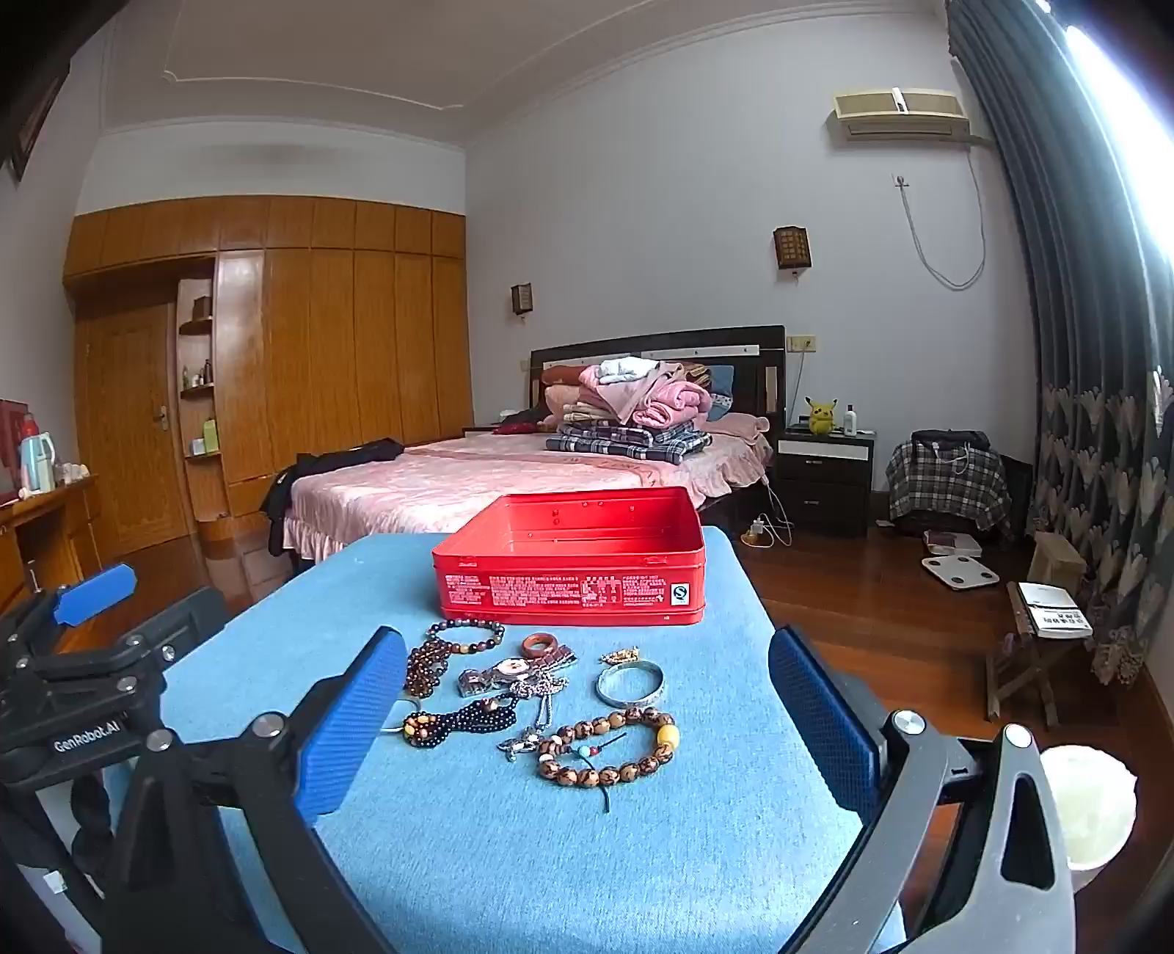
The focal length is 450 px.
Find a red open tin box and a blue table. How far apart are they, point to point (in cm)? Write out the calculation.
Red open tin box: pixel (571, 569), depth ~ 37.1 cm
Blue table: pixel (476, 845), depth ~ 16.7 cm
Gap across the image ~ 11.9 cm
Depth gap = 37.1 - 16.7 = 20.4 cm
Distance = sqrt(gap across the image**2 + depth gap**2) = sqrt(11.9**2 + 20.4**2) = 23.6 cm
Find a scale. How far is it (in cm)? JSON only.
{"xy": [961, 572], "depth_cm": 131.9}
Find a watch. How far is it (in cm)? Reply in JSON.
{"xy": [505, 672], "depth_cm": 30.6}
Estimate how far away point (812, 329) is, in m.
2.114
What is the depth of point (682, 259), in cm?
248.3
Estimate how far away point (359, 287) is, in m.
2.977
